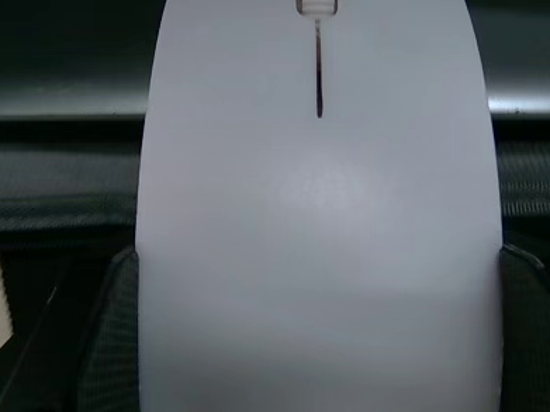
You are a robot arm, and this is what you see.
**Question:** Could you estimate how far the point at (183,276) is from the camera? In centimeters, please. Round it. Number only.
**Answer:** 8

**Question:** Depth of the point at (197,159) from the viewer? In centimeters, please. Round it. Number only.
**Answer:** 8

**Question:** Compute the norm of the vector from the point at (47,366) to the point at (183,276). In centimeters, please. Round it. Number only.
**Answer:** 2

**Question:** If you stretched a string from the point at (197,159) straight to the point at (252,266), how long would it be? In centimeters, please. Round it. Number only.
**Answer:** 2

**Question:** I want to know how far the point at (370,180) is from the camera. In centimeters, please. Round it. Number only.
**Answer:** 8

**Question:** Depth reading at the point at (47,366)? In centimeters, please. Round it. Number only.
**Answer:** 6

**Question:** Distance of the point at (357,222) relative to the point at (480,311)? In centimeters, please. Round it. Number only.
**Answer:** 2

